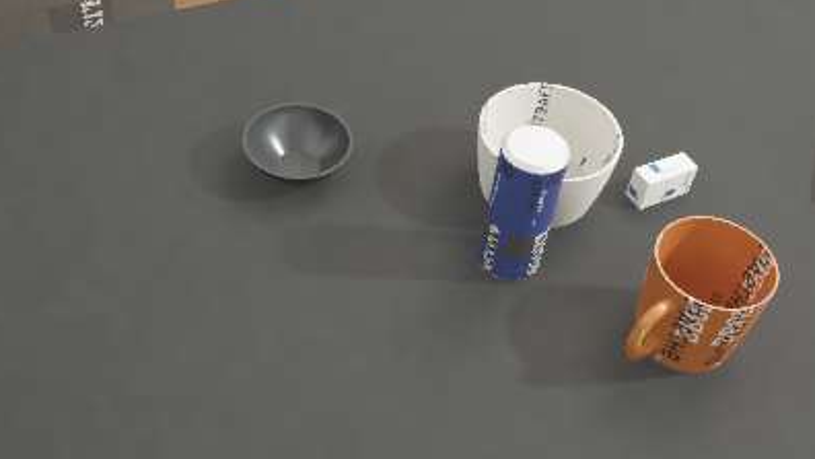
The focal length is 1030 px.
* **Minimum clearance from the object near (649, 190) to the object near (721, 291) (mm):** 94 millimetres
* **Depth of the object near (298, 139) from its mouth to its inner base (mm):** 32 millimetres
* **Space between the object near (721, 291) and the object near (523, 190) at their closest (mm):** 83 millimetres
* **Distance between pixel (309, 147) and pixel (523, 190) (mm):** 245 millimetres
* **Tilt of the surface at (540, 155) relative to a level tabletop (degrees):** 1°
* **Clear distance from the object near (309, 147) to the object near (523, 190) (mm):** 135 millimetres
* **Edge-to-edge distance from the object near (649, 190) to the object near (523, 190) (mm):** 116 millimetres
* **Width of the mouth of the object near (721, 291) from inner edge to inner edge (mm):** 90 millimetres
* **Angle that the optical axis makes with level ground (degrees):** 47°
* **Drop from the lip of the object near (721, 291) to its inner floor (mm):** 86 millimetres
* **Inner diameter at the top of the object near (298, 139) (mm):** 92 millimetres
